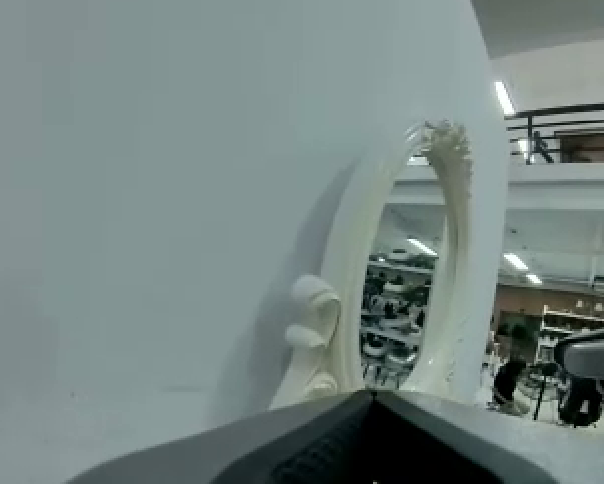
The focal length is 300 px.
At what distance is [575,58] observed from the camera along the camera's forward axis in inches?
110.88

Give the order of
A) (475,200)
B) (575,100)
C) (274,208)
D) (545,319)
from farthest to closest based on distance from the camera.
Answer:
(545,319) → (575,100) → (475,200) → (274,208)

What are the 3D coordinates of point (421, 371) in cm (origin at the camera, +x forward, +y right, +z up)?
(69.9, 30.2, -34.2)

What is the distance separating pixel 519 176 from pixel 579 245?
1737mm

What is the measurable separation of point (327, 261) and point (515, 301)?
6.551 metres

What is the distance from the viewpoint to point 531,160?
9.456 feet

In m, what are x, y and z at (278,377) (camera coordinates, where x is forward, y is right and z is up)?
(0.441, -0.041, -0.207)

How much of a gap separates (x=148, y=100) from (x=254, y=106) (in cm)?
13.8

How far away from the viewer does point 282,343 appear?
44.6cm

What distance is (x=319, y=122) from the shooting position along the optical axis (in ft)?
1.539

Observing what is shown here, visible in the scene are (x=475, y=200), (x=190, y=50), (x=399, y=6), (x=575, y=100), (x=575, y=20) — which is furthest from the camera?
(x=575, y=100)

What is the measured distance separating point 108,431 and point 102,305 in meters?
0.147

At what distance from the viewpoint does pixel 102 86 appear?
281mm

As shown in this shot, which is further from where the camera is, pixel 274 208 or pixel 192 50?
pixel 274 208

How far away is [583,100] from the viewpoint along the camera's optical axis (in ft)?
10.755

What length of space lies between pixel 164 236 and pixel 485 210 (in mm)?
1066

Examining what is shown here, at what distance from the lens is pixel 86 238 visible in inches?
11.27

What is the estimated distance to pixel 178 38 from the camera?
32.2 cm

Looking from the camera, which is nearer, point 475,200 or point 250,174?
point 250,174

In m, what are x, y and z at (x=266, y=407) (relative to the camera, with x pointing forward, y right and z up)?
(0.427, -0.062, -0.250)

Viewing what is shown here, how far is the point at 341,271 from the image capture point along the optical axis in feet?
1.361

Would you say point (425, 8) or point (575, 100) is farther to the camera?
point (575, 100)

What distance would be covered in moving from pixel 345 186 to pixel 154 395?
41.9 cm
